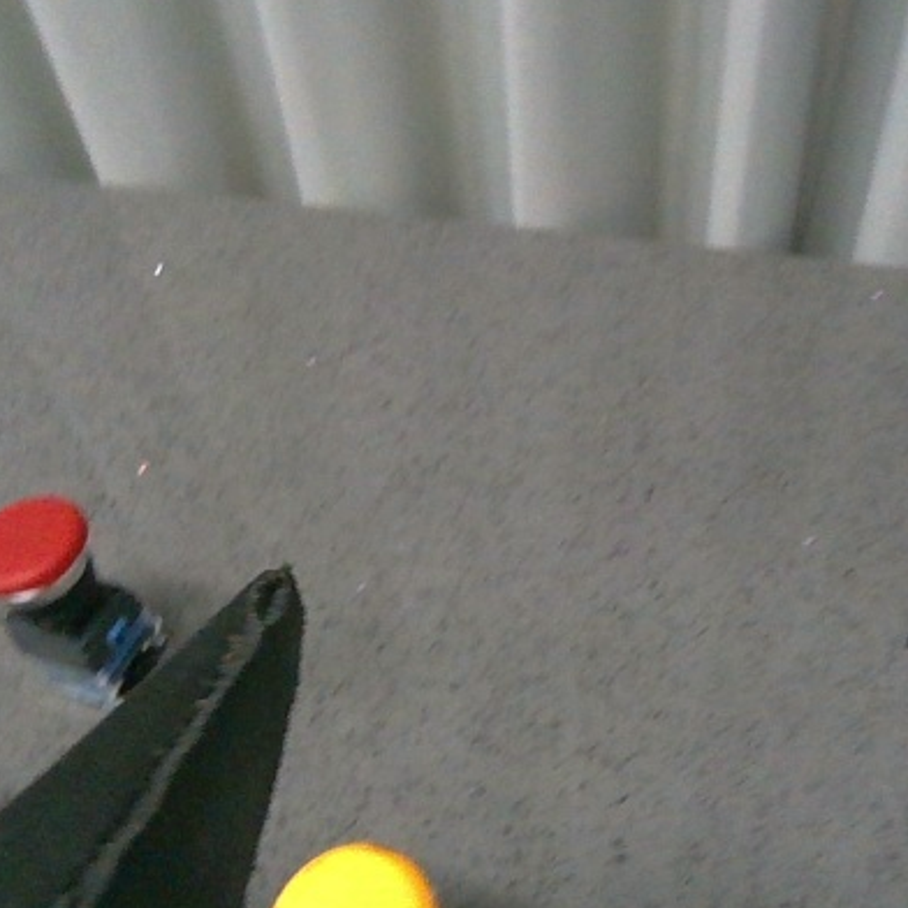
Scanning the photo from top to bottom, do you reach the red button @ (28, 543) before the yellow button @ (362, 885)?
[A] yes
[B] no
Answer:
A
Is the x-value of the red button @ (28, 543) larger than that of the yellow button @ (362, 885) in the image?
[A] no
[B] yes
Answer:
A
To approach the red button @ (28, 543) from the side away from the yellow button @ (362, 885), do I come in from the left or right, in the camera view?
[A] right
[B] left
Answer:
B
